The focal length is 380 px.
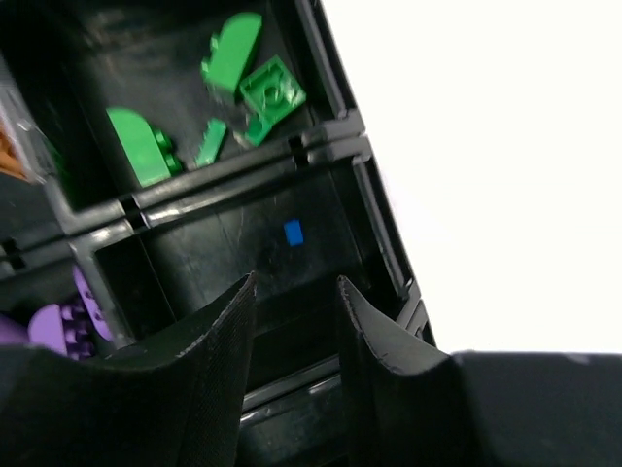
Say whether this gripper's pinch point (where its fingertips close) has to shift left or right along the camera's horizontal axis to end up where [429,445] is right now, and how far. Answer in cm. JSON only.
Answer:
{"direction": "right", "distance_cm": 1.9}

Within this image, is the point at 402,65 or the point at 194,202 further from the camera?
the point at 402,65

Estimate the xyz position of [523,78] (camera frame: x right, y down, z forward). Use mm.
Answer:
(165, -122, 291)

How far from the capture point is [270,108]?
0.247 m

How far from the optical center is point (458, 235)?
11.82 inches

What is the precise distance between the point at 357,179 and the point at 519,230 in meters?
0.158

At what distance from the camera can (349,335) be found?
3.79 inches

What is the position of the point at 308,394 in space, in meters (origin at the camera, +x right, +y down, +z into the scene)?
(-0.001, 0.089, 0.212)

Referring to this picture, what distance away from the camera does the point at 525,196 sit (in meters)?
0.303

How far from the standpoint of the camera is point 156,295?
25.4 centimetres

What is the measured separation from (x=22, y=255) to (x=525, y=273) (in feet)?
1.129

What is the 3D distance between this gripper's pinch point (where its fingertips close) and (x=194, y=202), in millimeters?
77

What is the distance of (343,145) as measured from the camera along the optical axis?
0.217 m

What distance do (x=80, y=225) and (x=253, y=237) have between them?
0.116m

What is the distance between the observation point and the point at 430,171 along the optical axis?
0.955 feet

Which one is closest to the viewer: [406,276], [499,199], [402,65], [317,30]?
[317,30]

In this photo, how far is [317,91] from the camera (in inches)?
9.58

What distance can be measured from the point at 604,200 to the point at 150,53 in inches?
14.48

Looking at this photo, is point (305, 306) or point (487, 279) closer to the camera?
point (305, 306)

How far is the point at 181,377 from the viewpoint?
6.6cm

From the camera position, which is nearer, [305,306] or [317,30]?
[317,30]

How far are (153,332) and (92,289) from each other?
4.8cm

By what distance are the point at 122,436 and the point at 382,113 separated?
270 mm

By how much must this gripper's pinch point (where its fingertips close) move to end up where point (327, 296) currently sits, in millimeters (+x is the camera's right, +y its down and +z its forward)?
(19, 28, 137)

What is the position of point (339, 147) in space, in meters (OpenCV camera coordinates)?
(0.017, -0.049, 0.212)

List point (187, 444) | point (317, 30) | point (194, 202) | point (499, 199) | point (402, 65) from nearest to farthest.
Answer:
1. point (187, 444)
2. point (194, 202)
3. point (317, 30)
4. point (402, 65)
5. point (499, 199)

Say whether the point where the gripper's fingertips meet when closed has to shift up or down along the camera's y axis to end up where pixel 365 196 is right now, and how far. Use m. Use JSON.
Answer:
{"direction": "up", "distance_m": 0.043}
